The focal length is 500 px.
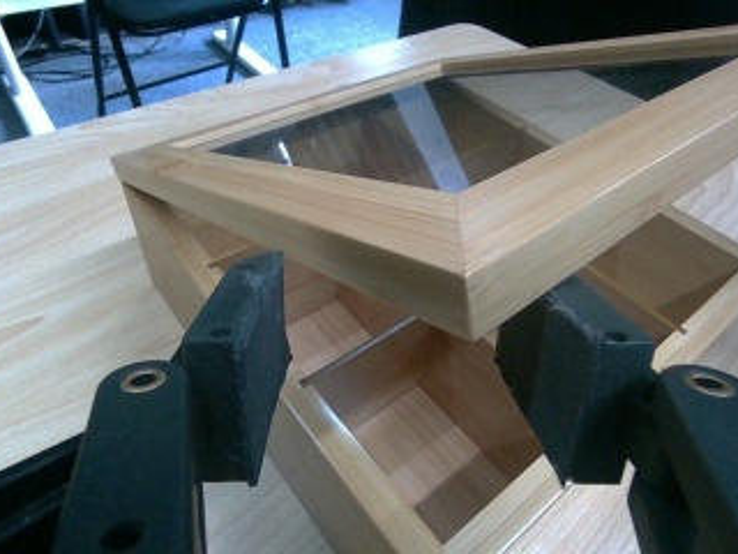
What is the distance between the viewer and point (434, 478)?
0.740 feet

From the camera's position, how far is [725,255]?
0.818 ft

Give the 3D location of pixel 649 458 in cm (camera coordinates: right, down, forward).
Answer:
(3.8, 2.5, 7.0)

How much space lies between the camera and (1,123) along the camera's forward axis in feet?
4.714

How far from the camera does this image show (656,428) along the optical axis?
6.8 cm

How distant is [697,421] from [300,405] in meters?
0.126

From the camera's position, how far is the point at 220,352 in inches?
2.87

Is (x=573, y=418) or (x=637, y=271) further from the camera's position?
(x=637, y=271)

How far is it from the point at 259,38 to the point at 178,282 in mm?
2047

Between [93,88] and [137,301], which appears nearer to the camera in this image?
[137,301]

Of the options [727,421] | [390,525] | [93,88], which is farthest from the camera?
[93,88]

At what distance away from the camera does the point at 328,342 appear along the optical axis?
10.73 inches

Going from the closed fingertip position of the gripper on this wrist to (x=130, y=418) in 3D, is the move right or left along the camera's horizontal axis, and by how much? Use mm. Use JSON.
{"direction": "left", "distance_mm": 34}

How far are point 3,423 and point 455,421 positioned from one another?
0.215m

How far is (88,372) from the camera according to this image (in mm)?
251

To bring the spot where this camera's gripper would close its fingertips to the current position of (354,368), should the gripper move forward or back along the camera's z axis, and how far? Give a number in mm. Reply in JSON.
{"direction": "forward", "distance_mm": 79}

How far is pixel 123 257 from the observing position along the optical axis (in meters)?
0.308

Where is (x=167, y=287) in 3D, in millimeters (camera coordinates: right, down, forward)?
(-108, 6, 264)

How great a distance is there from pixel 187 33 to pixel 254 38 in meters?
0.264

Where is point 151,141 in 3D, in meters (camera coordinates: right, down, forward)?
(-0.177, -0.109, 0.397)

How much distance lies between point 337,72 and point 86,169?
10.33 inches

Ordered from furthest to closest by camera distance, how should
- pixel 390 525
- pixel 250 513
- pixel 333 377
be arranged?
pixel 250 513 > pixel 333 377 > pixel 390 525

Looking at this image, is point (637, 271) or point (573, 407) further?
point (637, 271)

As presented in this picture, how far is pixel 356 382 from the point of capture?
20.2cm

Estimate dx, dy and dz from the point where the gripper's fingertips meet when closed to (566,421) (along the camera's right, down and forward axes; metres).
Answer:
(0.026, 0.015, -0.035)

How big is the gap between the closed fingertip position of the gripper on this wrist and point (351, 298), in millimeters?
166

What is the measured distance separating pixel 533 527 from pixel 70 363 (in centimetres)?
23.9
